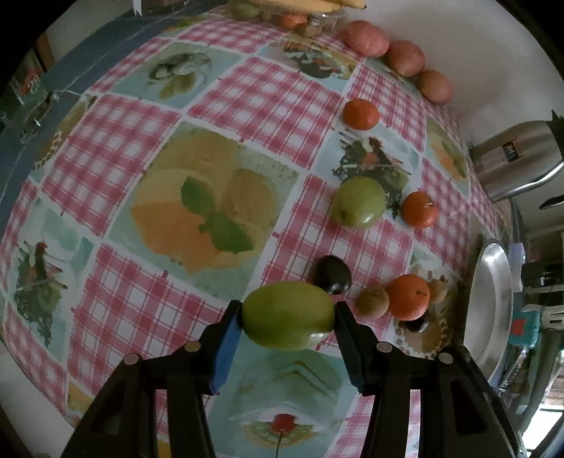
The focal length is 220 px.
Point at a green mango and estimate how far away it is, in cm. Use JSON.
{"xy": [287, 320], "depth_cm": 9.4}
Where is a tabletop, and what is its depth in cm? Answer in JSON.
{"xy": [116, 148], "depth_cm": 12.9}
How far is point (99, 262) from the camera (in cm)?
11.6
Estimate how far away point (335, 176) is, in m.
0.18
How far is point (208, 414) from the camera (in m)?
0.12
